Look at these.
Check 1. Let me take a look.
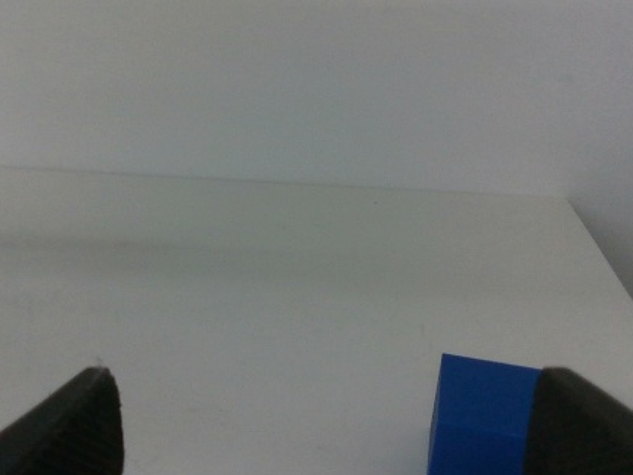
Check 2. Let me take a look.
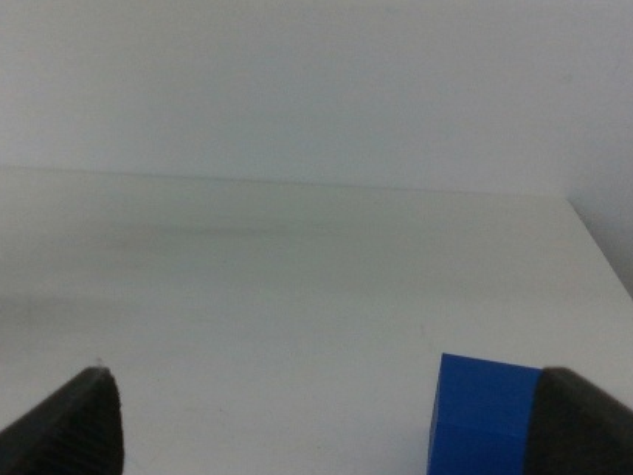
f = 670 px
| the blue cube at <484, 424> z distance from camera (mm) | 282 |
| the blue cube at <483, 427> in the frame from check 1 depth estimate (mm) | 281 |
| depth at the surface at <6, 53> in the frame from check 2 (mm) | 604 |
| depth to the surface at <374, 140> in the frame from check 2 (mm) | 626 |
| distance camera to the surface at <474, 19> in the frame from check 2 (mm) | 575 |
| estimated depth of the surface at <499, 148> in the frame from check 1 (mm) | 625 |
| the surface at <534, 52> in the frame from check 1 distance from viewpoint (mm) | 585 |
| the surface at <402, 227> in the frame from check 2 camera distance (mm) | 578 |
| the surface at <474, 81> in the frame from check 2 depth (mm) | 598 |
